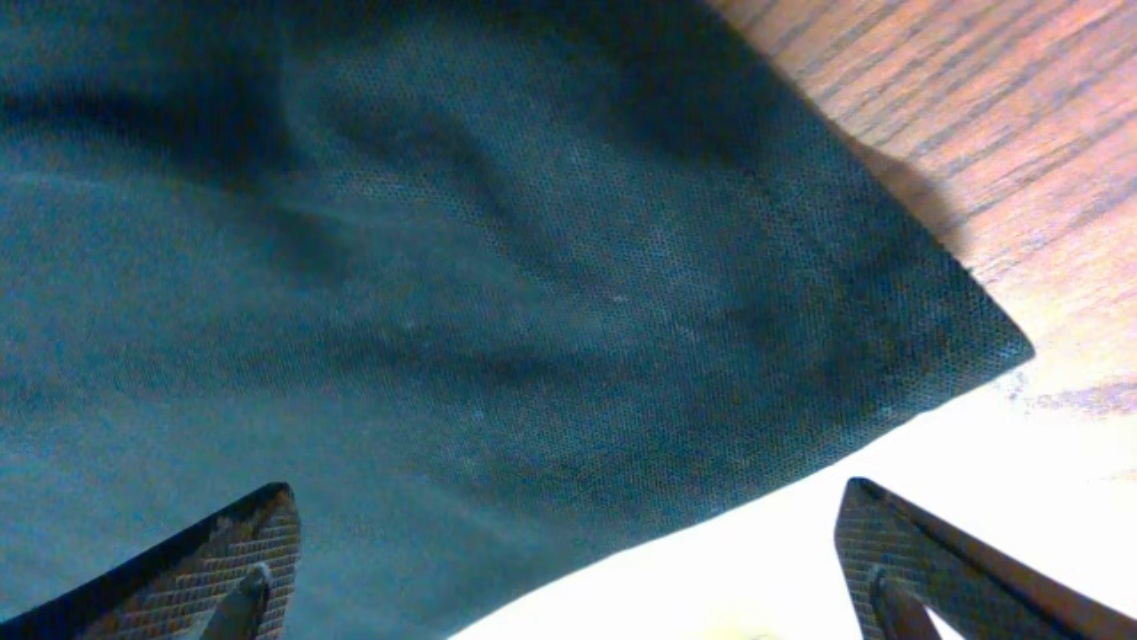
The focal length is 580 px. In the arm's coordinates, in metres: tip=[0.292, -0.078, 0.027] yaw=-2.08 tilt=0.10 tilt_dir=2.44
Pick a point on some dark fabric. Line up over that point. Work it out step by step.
Dark fabric: pixel (459, 264)
Where the gripper would land: (567, 379)
Gap right in the image: about -0.023 m
Gap up in the image: about 0.029 m
Image right, in the arm's axes = (cos(yaw), sin(yaw)) = (cos(-2.08), sin(-2.08)) = (-0.487, -0.873)
Image up, in the arm's axes = (-sin(yaw), cos(yaw)) = (0.873, -0.487)
Move = gap right * image right + gap up * image up = -0.023 * (-0.487, -0.873) + 0.029 * (0.873, -0.487) = (0.037, 0.006) m
Goal = tip + move = (0.292, -0.078) + (0.037, 0.006) = (0.329, -0.072) m
Distance to move = sqrt(0.037^2 + 0.006^2) = 0.037 m
Lined up before the move (within 0.02 m)? 0.037 >= 0.02, so no
